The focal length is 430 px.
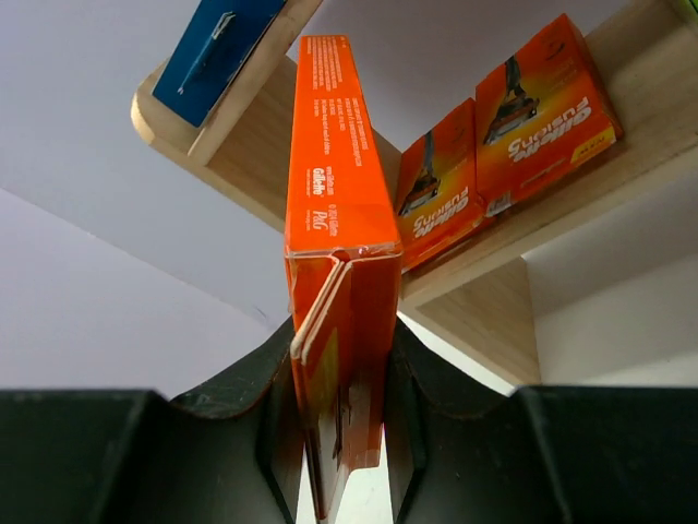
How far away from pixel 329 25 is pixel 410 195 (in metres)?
0.23

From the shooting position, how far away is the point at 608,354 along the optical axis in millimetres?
427

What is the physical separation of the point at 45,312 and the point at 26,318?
0.02 m

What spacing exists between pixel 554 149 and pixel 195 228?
586mm

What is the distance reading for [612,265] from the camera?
476 millimetres

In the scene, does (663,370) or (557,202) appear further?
(663,370)

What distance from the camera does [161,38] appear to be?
493 mm

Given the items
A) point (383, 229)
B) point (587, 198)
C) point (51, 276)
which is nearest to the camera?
point (383, 229)

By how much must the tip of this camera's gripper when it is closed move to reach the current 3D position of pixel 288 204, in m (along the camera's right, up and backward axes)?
(-0.010, 0.031, 0.052)

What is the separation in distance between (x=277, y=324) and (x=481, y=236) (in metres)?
0.64

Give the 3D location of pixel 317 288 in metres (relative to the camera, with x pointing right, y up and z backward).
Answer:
(-0.006, -0.006, -0.089)

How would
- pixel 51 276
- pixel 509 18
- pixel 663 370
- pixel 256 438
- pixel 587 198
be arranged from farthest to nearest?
pixel 51 276, pixel 509 18, pixel 663 370, pixel 587 198, pixel 256 438

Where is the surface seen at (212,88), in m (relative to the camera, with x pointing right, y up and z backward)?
(-0.082, 0.104, -0.259)

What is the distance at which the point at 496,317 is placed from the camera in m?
0.47

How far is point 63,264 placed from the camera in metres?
0.70

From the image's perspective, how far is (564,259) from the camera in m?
0.54

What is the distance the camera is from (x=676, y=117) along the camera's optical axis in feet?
0.82

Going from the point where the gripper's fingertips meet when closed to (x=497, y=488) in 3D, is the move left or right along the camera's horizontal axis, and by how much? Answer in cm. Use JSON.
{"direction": "right", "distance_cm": 1.6}

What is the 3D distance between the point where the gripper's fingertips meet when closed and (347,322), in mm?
55

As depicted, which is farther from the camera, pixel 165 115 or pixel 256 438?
pixel 165 115

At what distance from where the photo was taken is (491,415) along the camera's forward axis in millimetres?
39

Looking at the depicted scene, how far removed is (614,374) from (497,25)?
38.2 centimetres

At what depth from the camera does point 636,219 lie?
48.3 centimetres

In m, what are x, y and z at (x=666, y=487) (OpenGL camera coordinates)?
(0.022, -0.015, -0.029)

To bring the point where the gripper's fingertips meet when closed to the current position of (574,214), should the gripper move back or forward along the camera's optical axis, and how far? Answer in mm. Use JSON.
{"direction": "forward", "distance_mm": 128}

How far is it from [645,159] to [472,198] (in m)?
0.11

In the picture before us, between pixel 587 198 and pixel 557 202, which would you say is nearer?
pixel 587 198
